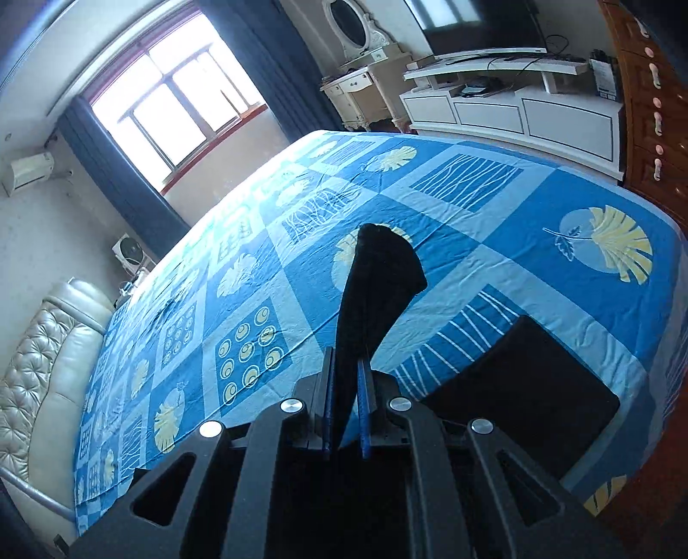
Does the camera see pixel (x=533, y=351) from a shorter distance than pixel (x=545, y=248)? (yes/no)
yes
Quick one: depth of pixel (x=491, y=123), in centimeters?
That's 104.9 cm.
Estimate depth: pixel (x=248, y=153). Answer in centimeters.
Estimated at 256.1 cm.
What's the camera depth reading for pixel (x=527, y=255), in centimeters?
Estimated at 25.1 cm.
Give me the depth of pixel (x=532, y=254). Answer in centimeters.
That's 24.8 cm.
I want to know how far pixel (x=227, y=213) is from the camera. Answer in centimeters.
Roughly 101.7 cm from the viewpoint.
